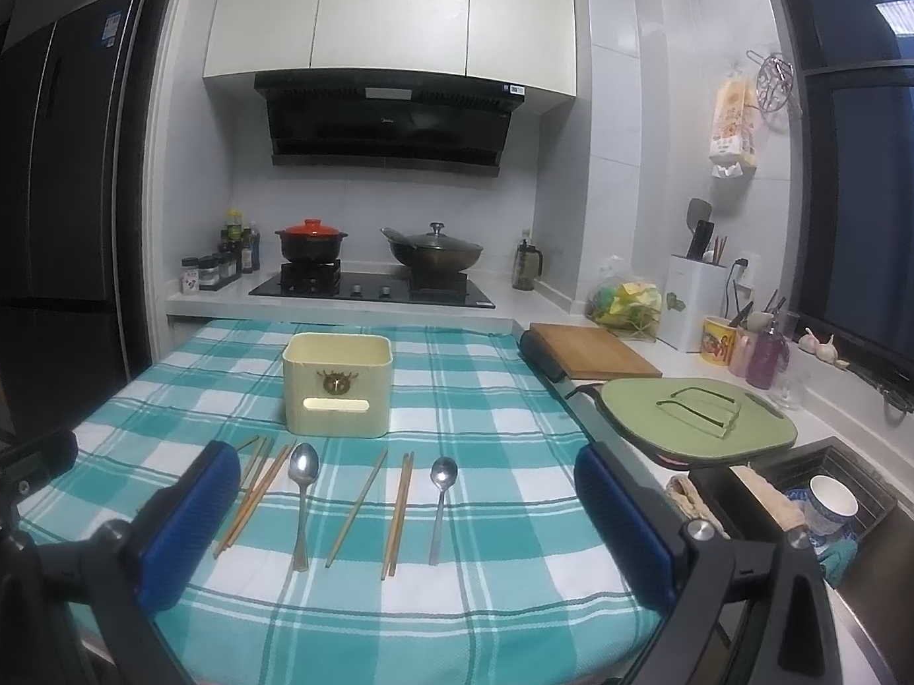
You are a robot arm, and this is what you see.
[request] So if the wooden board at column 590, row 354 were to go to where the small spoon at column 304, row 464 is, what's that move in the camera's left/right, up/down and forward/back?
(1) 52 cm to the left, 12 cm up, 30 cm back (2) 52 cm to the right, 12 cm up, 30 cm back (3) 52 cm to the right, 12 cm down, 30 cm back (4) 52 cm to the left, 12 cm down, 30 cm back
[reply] (4)
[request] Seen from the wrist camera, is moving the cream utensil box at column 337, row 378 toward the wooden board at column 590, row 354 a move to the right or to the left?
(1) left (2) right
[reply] (2)
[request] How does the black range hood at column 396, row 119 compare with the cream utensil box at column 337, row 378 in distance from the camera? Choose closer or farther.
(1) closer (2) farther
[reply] (2)
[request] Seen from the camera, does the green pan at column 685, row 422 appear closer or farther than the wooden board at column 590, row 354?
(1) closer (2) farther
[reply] (1)
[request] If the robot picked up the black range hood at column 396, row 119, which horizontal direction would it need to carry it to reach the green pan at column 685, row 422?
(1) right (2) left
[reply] (1)
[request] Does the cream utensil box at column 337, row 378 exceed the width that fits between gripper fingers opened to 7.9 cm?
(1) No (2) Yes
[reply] (2)
